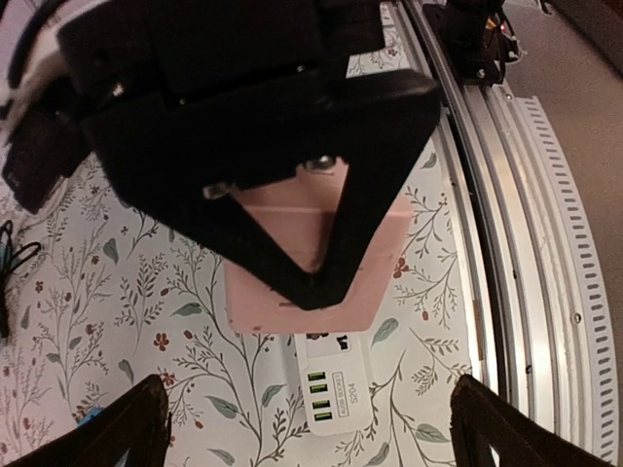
the point at (598, 262) observed depth: 259 mm
d(the point at (456, 303), the point at (311, 424)): 158 mm
closer: the point at (456, 303) or the point at (114, 417): the point at (114, 417)
far object the point at (250, 445) vs the point at (367, 271): the point at (250, 445)
the point at (270, 408) vs the point at (311, 424) closest: the point at (311, 424)
the point at (598, 262) → the point at (367, 271) length: 323 mm
